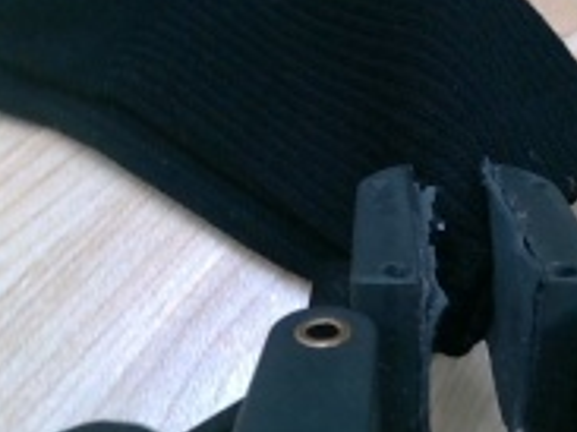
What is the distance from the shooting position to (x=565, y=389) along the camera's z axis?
7.5 cm

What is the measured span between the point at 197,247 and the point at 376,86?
0.044 metres

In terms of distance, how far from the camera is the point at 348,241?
109 mm

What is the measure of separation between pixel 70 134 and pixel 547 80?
0.092 meters

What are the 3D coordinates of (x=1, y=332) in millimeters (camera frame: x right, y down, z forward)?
(-48, 20, 125)

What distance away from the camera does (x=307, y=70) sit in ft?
0.428

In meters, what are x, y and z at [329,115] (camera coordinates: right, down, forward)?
(0.008, -0.018, 0.124)

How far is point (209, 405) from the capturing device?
11.7 cm

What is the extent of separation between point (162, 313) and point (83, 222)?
0.082ft

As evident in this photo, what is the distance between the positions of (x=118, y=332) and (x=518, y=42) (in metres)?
0.093

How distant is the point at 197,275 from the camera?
129 mm

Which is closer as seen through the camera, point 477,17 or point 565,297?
point 565,297

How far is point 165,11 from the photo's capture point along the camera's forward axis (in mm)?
145

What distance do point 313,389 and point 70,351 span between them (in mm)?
72

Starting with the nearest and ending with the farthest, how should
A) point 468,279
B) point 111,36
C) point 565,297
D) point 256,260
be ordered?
point 565,297 < point 468,279 < point 256,260 < point 111,36

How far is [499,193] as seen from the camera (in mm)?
92

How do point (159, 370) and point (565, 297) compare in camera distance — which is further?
point (159, 370)

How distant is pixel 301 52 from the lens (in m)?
0.133

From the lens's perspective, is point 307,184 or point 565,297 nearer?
point 565,297

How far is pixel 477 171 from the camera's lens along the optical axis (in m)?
0.104

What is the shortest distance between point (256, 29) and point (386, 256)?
0.075 metres

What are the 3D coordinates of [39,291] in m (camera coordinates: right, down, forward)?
(-0.043, 0.013, 0.129)

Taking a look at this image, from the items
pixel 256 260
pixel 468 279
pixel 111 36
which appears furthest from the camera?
pixel 111 36
